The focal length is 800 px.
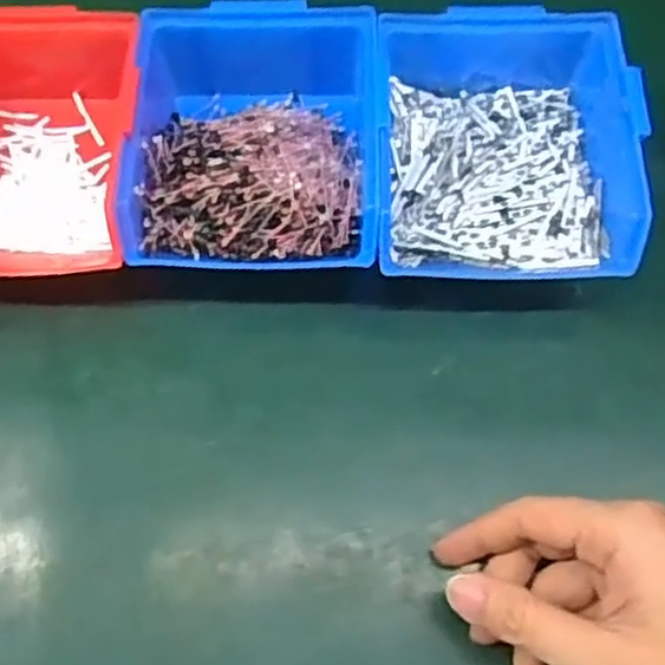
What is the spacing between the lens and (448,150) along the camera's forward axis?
42.8 cm

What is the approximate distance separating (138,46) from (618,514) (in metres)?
0.308

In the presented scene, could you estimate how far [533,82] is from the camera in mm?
465

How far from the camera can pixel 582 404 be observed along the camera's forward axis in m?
0.403

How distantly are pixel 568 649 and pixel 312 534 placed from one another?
123mm

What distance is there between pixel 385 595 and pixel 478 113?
254mm

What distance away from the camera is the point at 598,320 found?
0.419m

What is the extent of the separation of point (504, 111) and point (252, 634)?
0.972 ft

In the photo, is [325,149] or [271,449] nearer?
[271,449]

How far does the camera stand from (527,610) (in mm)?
315

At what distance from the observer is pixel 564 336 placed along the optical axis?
413 mm

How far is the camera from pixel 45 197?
42.6 centimetres

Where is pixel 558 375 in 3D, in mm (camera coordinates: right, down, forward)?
(112, 21, 405)

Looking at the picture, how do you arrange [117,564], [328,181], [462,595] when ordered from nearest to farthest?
[462,595] → [117,564] → [328,181]

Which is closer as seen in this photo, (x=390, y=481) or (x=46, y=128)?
(x=390, y=481)

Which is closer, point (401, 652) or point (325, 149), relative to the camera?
point (401, 652)

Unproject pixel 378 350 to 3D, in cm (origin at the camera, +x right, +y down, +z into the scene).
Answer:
(2.2, 0.9, 39.7)

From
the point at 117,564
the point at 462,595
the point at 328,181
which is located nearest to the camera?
the point at 462,595

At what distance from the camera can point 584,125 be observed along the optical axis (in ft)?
1.419

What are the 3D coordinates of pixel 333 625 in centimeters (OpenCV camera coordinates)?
(0.0, 13.2, 36.4)

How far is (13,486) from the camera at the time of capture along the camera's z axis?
380 mm

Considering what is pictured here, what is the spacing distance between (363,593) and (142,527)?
0.106 metres

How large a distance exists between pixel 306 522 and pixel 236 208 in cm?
15.4
